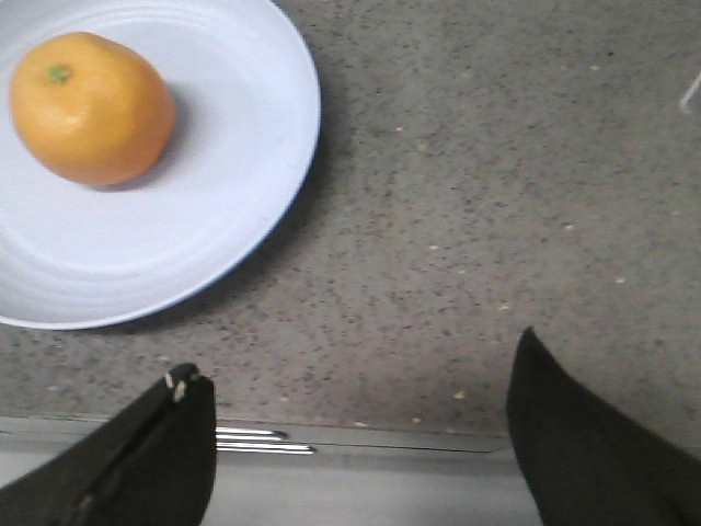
### Taking rightward in the camera view as positive, is the sideways position of the orange located at (93, 110) minus that of the gripper positive or negative?
Negative.

### Was the camera aimed too far right to have the orange located at (93, 110) centred?
Yes.

### With x growing to the right, is centre_x minus the plate located at (93, 258)'s x less than zero?
No.

### Of two statements, 'the plate located at (93, 258) is left of the centre' and 'the plate located at (93, 258) is right of the centre', which is true, the second or the first?
The first.

